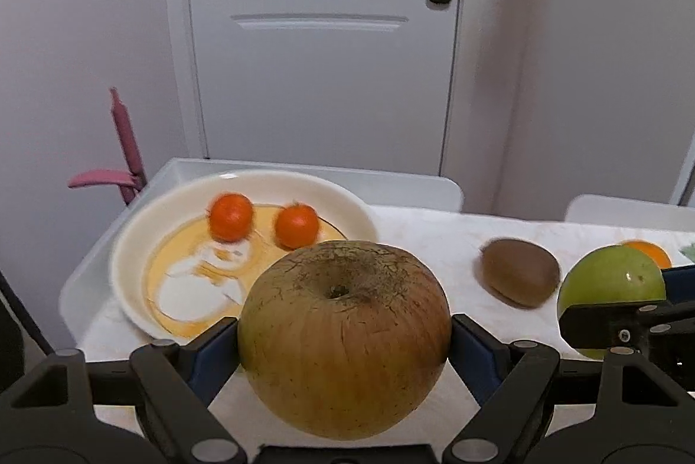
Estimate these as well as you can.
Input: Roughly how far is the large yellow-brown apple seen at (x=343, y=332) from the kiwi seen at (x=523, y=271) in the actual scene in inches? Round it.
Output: 9
